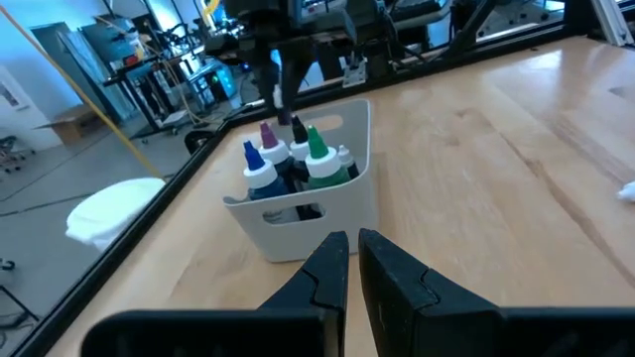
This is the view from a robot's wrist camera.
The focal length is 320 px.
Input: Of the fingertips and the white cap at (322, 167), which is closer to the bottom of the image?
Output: The fingertips
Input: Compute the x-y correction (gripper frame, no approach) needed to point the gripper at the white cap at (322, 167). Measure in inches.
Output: 0.3in to the left and 0.9in down
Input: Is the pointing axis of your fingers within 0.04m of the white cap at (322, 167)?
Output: Yes
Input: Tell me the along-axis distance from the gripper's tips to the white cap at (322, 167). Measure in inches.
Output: ~5.9in
